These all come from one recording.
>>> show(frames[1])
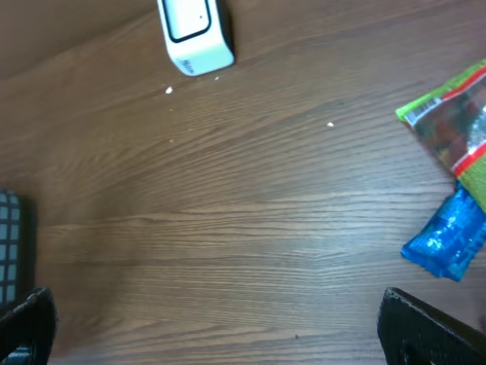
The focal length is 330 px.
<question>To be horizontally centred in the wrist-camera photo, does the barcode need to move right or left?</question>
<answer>Left.</answer>
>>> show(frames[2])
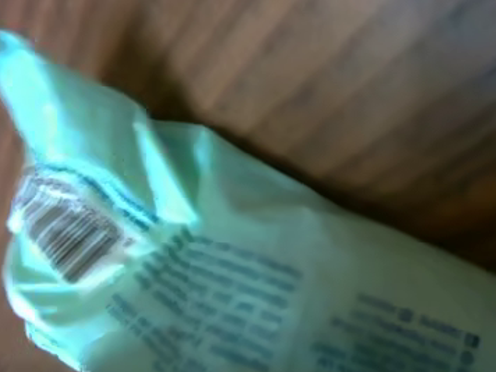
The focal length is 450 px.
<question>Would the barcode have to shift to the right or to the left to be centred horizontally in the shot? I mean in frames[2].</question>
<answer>Right.</answer>
